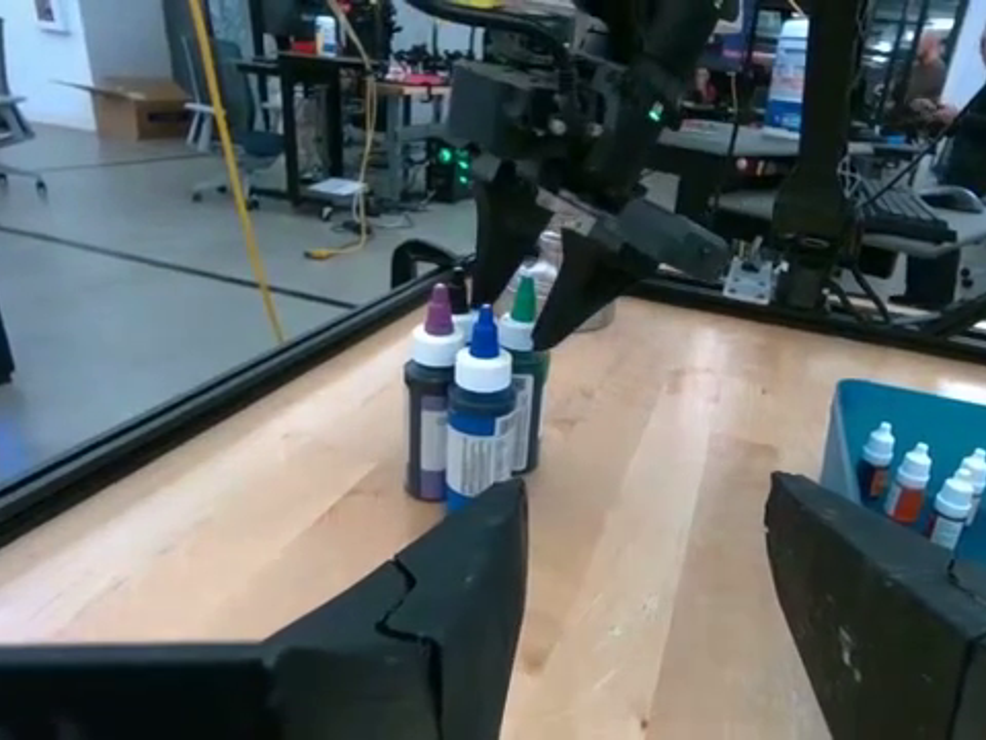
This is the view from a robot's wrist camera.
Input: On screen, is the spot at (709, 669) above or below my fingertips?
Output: Below.
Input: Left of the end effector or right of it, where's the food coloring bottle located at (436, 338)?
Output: Left.
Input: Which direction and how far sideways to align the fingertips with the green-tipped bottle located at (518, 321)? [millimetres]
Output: Left by 45 millimetres.
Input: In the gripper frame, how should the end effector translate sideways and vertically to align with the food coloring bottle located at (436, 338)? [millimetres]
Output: Left by 84 millimetres, down by 42 millimetres.
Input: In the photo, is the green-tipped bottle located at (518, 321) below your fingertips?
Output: No.
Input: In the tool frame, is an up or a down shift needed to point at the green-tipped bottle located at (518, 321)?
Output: Down.
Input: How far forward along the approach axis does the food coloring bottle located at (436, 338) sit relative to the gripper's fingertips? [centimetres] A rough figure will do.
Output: 23 centimetres.
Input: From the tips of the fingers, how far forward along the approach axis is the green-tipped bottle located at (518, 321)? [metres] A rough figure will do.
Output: 0.26 metres.
